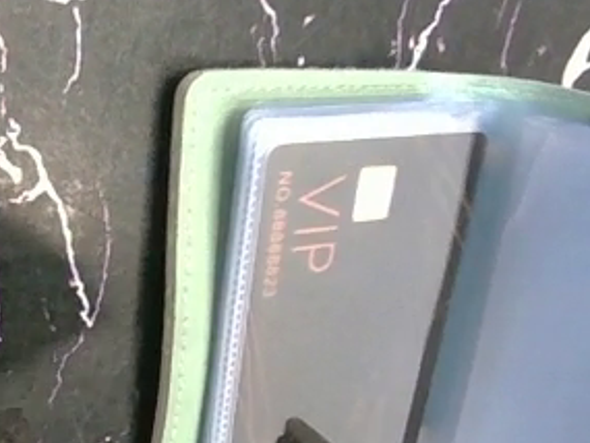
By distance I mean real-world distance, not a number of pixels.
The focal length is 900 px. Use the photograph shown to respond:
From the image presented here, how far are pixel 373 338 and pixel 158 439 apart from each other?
0.169 feet

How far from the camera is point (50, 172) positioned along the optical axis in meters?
0.150

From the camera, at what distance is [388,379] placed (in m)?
0.204

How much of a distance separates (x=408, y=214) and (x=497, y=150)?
0.081ft

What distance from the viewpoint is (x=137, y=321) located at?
17.1cm

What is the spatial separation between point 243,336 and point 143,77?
0.171ft

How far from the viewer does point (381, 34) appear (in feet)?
0.618

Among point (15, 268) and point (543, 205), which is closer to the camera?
point (15, 268)

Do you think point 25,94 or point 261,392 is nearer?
point 25,94

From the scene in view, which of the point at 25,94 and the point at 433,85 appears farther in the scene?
the point at 433,85

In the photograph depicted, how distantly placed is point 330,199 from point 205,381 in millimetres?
43

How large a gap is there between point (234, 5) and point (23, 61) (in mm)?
41

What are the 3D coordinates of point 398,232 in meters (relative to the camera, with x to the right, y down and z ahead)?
(0.020, 0.003, 0.190)

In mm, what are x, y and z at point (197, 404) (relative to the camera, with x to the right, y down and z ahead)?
(-20, 37, 178)

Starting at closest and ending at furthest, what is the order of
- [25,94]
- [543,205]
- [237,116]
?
[25,94]
[237,116]
[543,205]

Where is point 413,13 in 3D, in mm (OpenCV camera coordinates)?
(23, -42, 192)

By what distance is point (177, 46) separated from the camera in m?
0.160

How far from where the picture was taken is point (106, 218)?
160 millimetres

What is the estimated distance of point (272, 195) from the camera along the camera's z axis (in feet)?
0.544

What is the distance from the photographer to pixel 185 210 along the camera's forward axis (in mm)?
164

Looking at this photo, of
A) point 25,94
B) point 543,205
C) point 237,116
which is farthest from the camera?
point 543,205

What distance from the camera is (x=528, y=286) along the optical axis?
7.78 inches

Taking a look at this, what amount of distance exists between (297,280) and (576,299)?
0.059 meters
